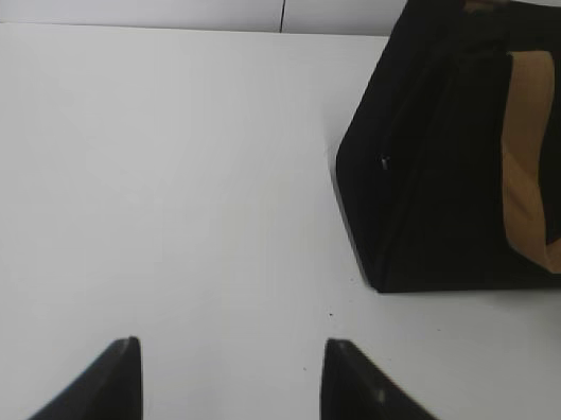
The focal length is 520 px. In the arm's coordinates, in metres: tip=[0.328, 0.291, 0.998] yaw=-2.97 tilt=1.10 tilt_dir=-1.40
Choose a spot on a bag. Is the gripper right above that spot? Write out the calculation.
Bag: pixel (444, 159)
Going straight down, the gripper lands: below the picture
Error right in the picture ≈ 0.144 m
Error up in the picture ≈ 0.219 m
Picture right, in the arm's axes = (cos(yaw), sin(yaw)) = (cos(-2.97), sin(-2.97)) = (-0.985, -0.171)
Picture up, in the arm's axes = (-sin(yaw), cos(yaw)) = (0.171, -0.985)
Move = error right × picture right + error up × picture up = 0.144 × (-0.985, -0.171) + 0.219 × (0.171, -0.985) = (-0.104, -0.240) m
Target = tip + move = (0.328, 0.291) + (-0.104, -0.240) = (0.224, 0.051) m
Distance to move = √((-0.104)² + (-0.240)²) = 0.262 m
Lined up (within 0.02 m)? 0.262 ≥ 0.02, so no
